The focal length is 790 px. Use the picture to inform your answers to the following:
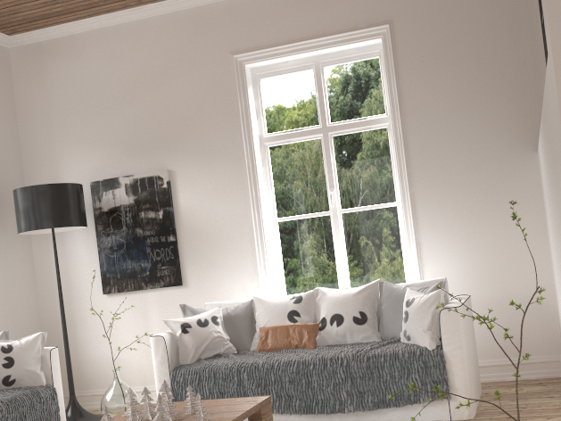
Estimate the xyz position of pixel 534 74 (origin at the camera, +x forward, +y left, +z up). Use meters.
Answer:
(5.40, -1.73, 0.92)

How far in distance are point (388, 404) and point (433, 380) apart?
298 millimetres

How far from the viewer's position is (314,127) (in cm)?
606

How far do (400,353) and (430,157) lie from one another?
168cm

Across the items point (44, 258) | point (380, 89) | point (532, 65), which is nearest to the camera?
point (532, 65)

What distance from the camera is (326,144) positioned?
19.7ft

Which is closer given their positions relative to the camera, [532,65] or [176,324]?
[176,324]

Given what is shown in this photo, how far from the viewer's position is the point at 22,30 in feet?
21.3

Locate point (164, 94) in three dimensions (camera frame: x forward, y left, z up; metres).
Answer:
(6.23, 0.90, 0.89)

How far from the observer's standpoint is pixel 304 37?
19.4ft

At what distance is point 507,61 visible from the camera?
546 cm

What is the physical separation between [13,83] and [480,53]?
376 cm

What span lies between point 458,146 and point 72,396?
335cm

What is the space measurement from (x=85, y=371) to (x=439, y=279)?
10.0 ft

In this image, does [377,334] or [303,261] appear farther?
[303,261]

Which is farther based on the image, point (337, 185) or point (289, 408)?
point (337, 185)

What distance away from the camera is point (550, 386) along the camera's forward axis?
4.99 m

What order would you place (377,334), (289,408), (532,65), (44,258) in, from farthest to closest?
(44,258), (532,65), (377,334), (289,408)

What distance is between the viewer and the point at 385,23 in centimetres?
571

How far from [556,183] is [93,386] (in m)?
4.57

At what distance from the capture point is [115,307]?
632cm

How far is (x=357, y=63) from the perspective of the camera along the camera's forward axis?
5.99 m

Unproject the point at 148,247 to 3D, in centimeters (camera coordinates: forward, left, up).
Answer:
(620, 103, -29)
